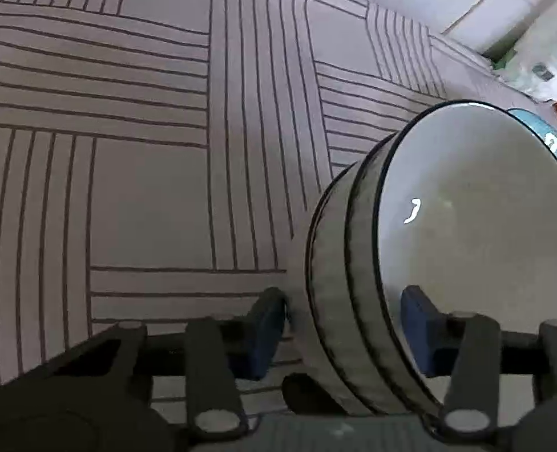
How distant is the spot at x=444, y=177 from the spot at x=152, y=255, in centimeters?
12.6 cm.
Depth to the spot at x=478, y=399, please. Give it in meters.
0.063 m.
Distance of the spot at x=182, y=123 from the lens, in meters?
0.202 m.
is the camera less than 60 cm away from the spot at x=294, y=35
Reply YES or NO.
YES.
